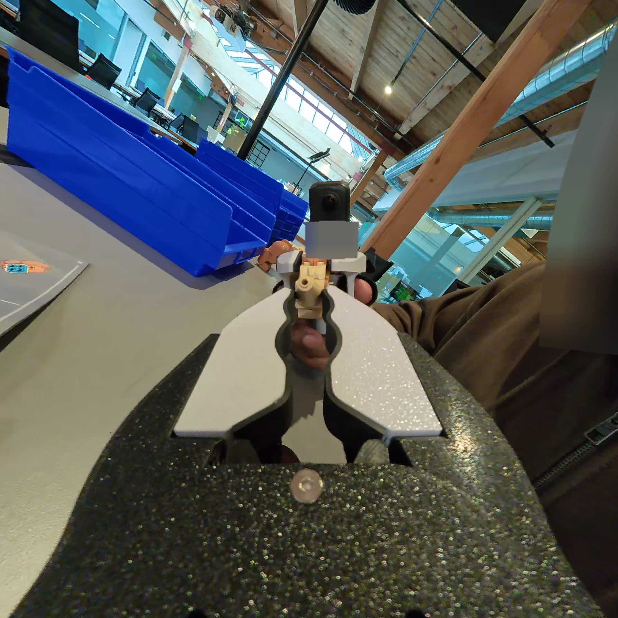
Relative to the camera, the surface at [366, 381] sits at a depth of 7.6 centimetres.
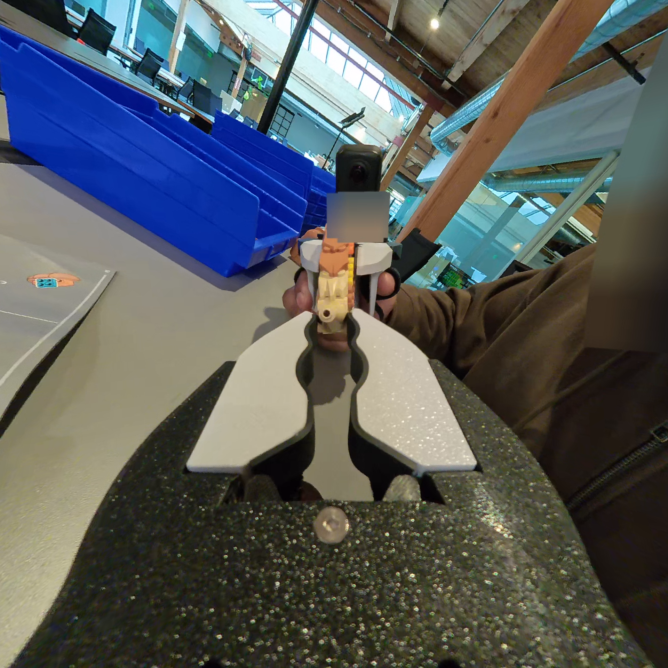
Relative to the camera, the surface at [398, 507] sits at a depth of 5.2 centimetres.
